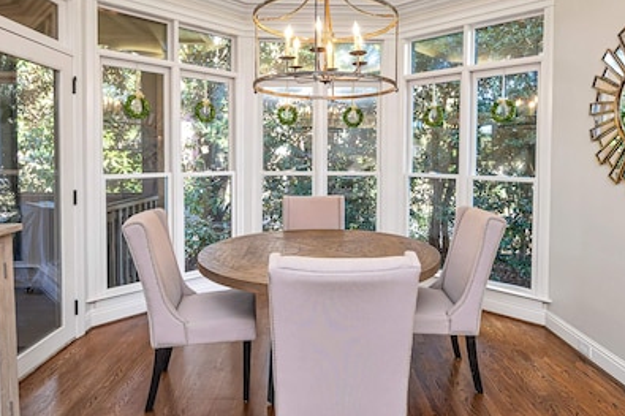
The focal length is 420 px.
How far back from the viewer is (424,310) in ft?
7.40

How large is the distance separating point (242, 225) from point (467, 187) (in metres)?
2.16

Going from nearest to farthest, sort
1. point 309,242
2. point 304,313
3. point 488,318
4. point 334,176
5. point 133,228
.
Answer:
1. point 304,313
2. point 133,228
3. point 309,242
4. point 488,318
5. point 334,176

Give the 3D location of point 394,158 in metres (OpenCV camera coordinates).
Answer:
(0.82, -0.49, 3.97)

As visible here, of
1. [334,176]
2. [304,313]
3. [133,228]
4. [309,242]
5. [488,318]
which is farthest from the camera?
[334,176]

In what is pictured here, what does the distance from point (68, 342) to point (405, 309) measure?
2.70m

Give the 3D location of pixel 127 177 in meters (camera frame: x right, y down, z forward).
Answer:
(-1.45, -0.27, 3.53)

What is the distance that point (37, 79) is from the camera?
2.76 m

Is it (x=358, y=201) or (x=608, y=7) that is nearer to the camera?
(x=608, y=7)

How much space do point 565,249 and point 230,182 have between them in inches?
116

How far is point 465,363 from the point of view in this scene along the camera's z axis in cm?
270

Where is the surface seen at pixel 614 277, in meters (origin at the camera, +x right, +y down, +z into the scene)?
(1.84, 0.42, 2.39)

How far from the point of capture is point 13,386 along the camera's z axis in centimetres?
201

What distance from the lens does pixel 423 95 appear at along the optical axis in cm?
383

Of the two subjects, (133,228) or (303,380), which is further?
(133,228)

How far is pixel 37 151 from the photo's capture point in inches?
111

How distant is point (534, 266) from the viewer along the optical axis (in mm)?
3229

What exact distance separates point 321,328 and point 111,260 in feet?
8.62

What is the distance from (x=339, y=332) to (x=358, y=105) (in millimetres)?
2959

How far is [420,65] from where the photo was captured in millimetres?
3796

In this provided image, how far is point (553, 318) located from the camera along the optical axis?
307 centimetres

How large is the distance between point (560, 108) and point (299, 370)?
2.62m

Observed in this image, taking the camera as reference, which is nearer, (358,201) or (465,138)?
(465,138)
